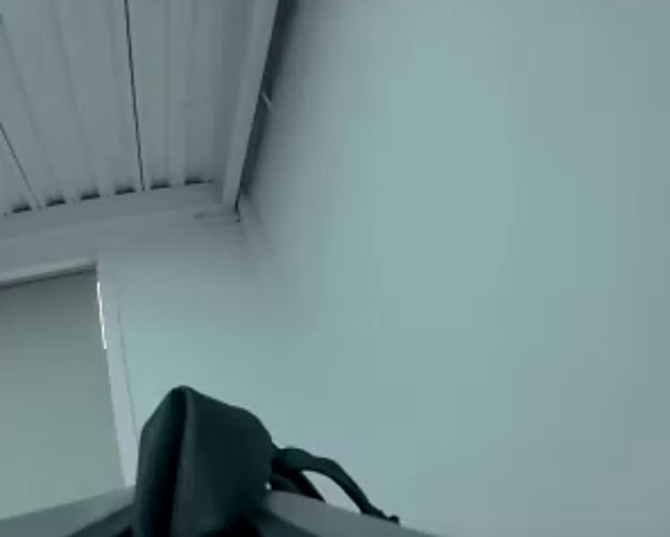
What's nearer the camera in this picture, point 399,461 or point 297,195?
Point 399,461.

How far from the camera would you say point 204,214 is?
2.13 meters.

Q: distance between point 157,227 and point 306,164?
1.05 meters.

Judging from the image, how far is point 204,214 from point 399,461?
1.79 meters.

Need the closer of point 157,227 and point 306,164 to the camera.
Point 306,164.

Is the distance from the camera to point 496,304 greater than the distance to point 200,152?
No.

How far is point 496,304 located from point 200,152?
1.81 meters.

